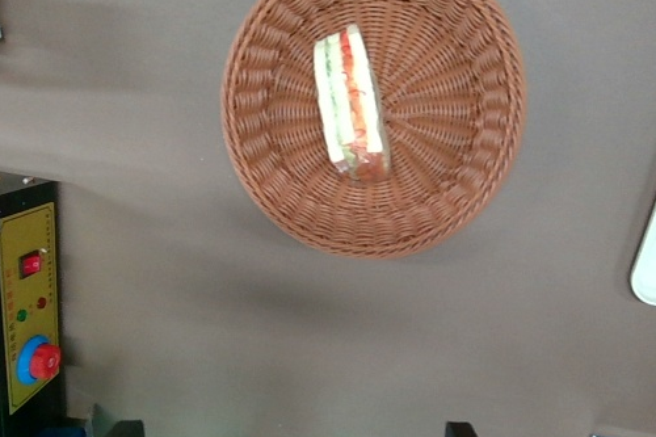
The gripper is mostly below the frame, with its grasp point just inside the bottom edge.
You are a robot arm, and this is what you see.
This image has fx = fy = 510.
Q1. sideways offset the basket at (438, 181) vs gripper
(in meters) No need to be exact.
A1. 0.12 meters right, approximately.

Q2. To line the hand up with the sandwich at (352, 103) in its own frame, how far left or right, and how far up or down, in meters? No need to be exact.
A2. The alignment correction needed for the sandwich at (352, 103) in the gripper's frame is 0.03 meters right and 0.15 meters up.

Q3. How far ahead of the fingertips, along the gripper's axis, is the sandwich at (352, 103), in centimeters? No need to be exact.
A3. 31 centimeters ahead.

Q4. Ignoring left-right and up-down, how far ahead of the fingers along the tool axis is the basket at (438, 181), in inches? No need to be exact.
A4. 16 inches.

